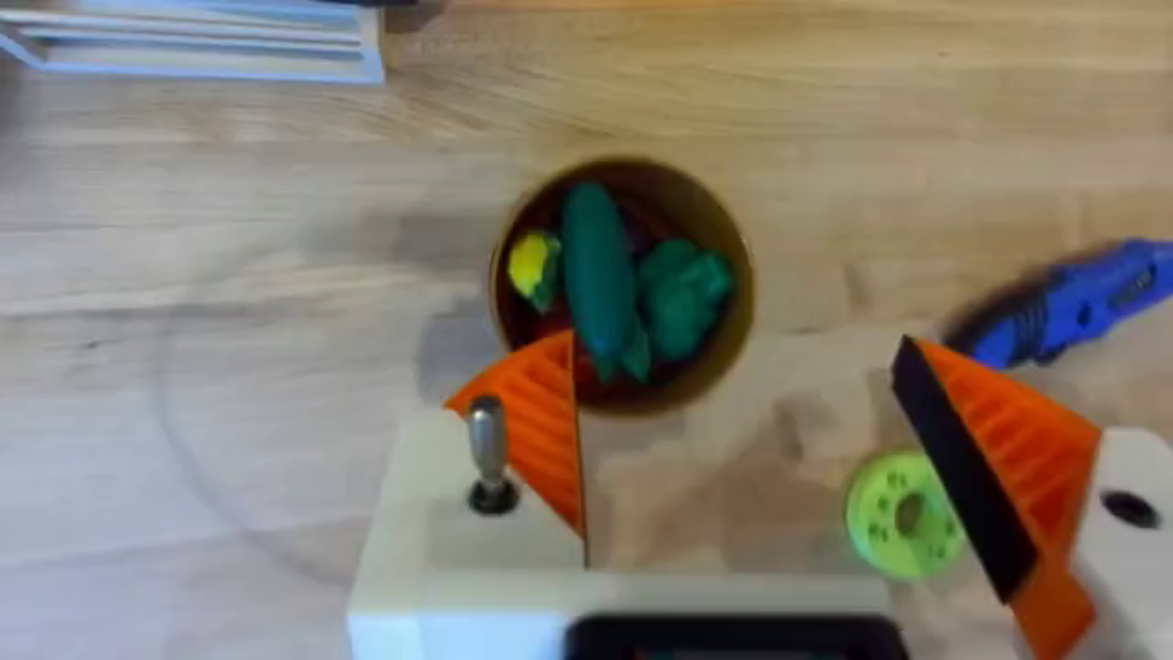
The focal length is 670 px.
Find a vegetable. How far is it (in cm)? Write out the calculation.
Location: (596, 275)
Edges: (591, 185), (607, 380)
Apparent size = √((607 - 591)² + (380 - 185)²) = 196 px
Actual size ≈ 10.1 cm
Depth = focal length · actual size / apparent size = 670 · 10.1 / 196 = 34.5 cm
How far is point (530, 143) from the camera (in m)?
0.420
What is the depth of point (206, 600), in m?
0.387
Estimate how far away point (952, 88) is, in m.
0.481
